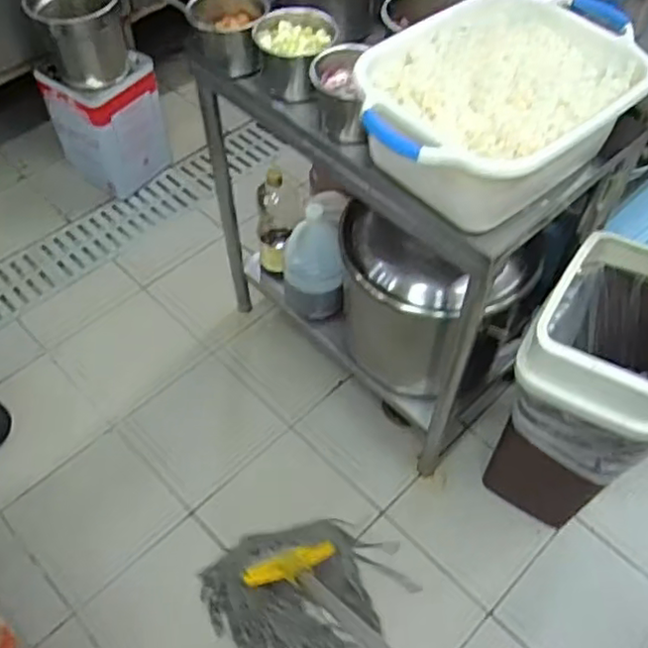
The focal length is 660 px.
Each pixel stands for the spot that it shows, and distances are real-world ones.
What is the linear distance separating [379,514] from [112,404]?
0.737 m

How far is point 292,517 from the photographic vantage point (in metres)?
1.519

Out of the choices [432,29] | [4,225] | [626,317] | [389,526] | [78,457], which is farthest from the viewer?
[4,225]

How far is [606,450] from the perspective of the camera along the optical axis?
44.00 inches

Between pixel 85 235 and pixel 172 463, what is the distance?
2.771 feet

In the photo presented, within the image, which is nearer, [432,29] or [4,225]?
[432,29]

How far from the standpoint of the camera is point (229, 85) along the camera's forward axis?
1.231 metres

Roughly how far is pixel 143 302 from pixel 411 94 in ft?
3.819

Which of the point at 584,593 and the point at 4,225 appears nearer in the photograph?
the point at 584,593

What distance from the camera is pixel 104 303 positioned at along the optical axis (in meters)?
1.879

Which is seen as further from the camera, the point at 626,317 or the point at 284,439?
the point at 284,439

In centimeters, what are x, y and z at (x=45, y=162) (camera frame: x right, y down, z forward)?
(-91.4, -52.6, 220.4)

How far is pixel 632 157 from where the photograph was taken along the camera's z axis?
1109mm

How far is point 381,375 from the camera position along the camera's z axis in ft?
5.071

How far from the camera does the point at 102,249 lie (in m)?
2.003

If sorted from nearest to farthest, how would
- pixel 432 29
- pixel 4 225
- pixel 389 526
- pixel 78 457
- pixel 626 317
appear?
pixel 432 29
pixel 626 317
pixel 389 526
pixel 78 457
pixel 4 225

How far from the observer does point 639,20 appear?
1036 millimetres

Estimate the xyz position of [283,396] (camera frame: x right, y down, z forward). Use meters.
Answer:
(-0.103, 0.188, 1.687)

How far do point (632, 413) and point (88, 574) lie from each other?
1.160 metres

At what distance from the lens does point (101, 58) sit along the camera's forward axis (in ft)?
5.946

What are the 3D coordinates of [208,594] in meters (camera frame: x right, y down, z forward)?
(-0.247, 0.579, 1.393)

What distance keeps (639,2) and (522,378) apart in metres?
0.624

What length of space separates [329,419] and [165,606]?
1.852ft
